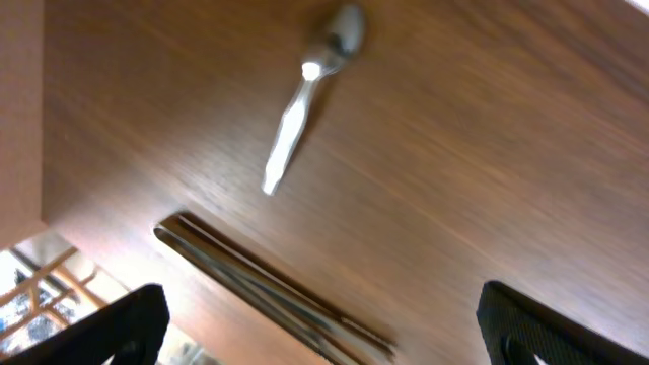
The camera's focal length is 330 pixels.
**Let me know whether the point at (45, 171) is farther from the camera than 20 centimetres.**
Yes.

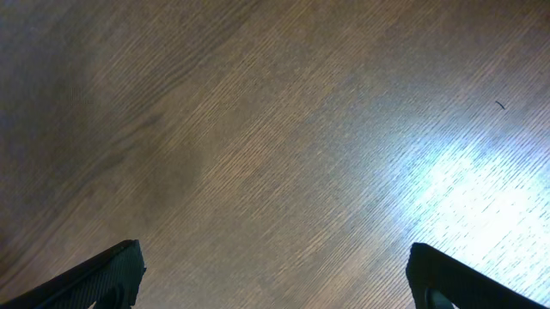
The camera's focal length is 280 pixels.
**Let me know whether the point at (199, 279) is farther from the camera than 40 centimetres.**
No.

